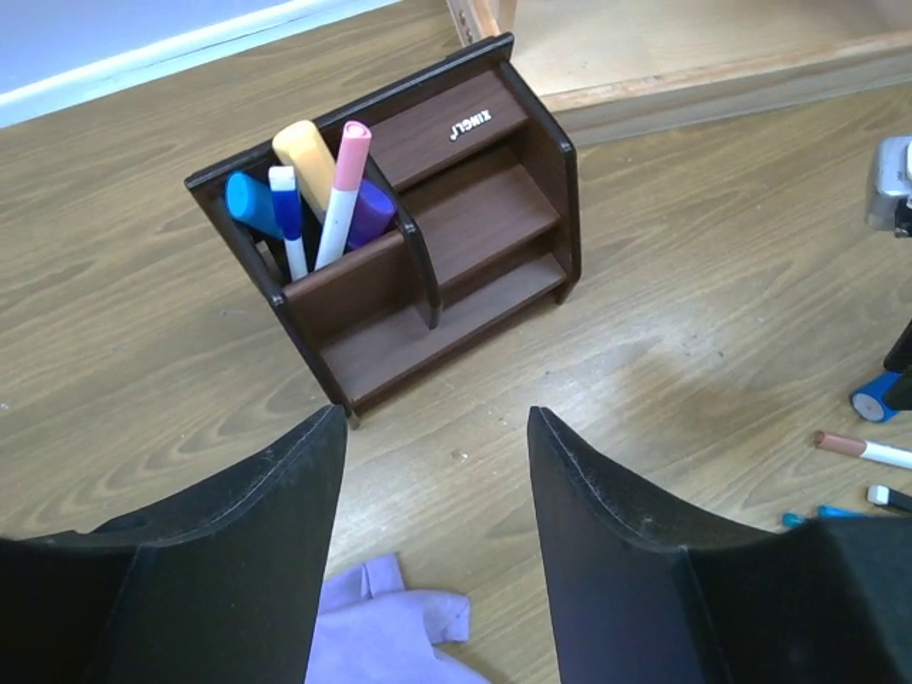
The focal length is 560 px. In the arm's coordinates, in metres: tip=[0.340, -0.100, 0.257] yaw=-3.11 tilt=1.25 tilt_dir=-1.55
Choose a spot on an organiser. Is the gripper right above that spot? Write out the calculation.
Organiser: at (349, 307)
Going straight down, the gripper lands at: (431, 508)
Error right in the picture ≈ -0.051 m
Error up in the picture ≈ 0.106 m
Picture right, in the arm's axes = (cos(yaw), sin(yaw)) = (cos(-3.11), sin(-3.11)) = (-1.000, -0.032)
Picture up, in the arm's axes = (-sin(yaw), cos(yaw)) = (0.032, -1.000)
Move = error right × picture right + error up × picture up = -0.051 × (-1.000, -0.032) + 0.106 × (0.032, -1.000) = (0.054, -0.104) m
Goal = tip + move = (0.340, -0.100) + (0.054, -0.104) = (0.394, -0.204) m
Distance to move = √(0.054² + (-0.104)²) = 0.117 m
Lined up (within 0.02 m)? 0.117 ≥ 0.02, so no
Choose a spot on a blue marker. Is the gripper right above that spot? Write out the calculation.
Blue marker: at (287, 200)
Going straight down, the gripper lands at: (431, 508)
Error right in the picture ≈ -0.074 m
Error up in the picture ≈ 0.130 m
Picture right, in the arm's axes = (cos(yaw), sin(yaw)) = (cos(-3.11), sin(-3.11)) = (-1.000, -0.032)
Picture up, in the arm's axes = (-sin(yaw), cos(yaw)) = (0.032, -1.000)
Move = error right × picture right + error up × picture up = -0.074 × (-1.000, -0.032) + 0.130 × (0.032, -1.000) = (0.078, -0.128) m
Goal = tip + move = (0.340, -0.100) + (0.078, -0.128) = (0.418, -0.228) m
Distance to move = √(0.078² + (-0.128)²) = 0.150 m
Lined up (within 0.02 m)? 0.150 ≥ 0.02, so no
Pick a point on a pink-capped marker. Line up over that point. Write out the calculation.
Pink-capped marker: at (356, 134)
Going straight down, the gripper lands at: (431, 508)
Error right in the picture ≈ -0.036 m
Error up in the picture ≈ 0.137 m
Picture right, in the arm's axes = (cos(yaw), sin(yaw)) = (cos(-3.11), sin(-3.11)) = (-1.000, -0.032)
Picture up, in the arm's axes = (-sin(yaw), cos(yaw)) = (0.032, -1.000)
Move = error right × picture right + error up × picture up = -0.036 × (-1.000, -0.032) + 0.137 × (0.032, -1.000) = (0.040, -0.136) m
Goal = tip + move = (0.340, -0.100) + (0.040, -0.136) = (0.380, -0.236) m
Distance to move = √(0.040² + (-0.136)²) = 0.142 m
Lined up before the move (within 0.02 m)? 0.142 ≥ 0.02, so no
